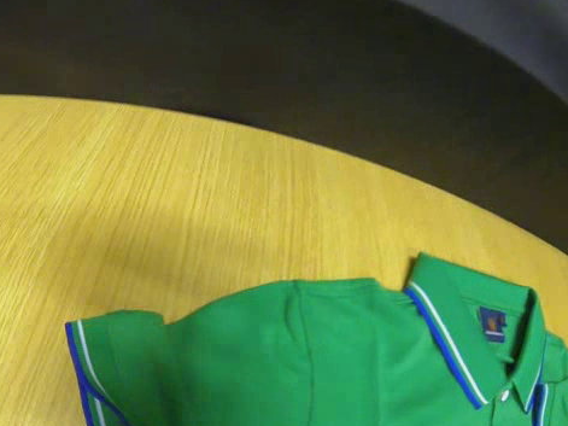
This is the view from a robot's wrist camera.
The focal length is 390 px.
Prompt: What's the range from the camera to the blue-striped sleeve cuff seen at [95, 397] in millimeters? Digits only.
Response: 127

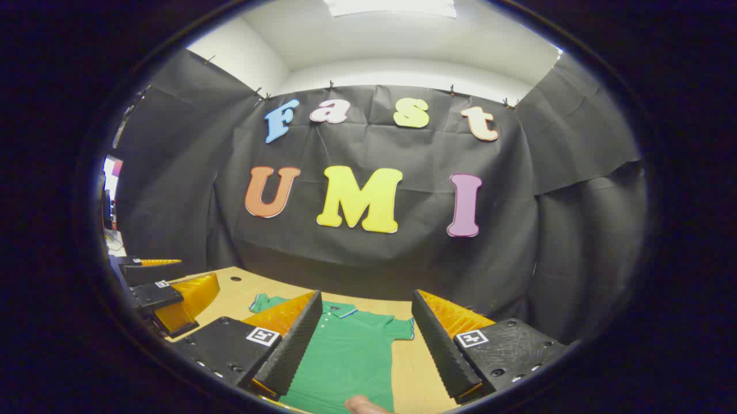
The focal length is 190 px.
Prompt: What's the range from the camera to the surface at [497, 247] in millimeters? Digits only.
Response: 701

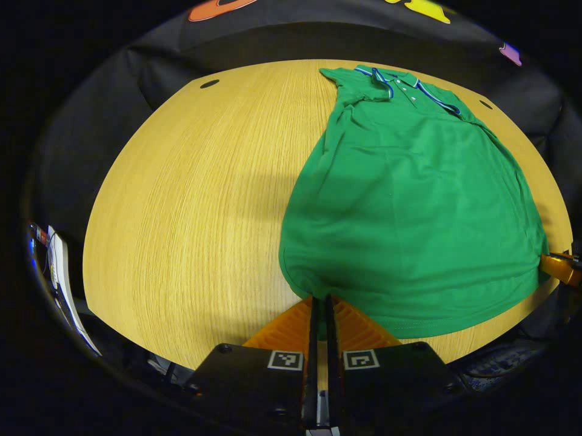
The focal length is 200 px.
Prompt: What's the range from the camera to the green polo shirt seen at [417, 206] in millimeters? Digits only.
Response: 149

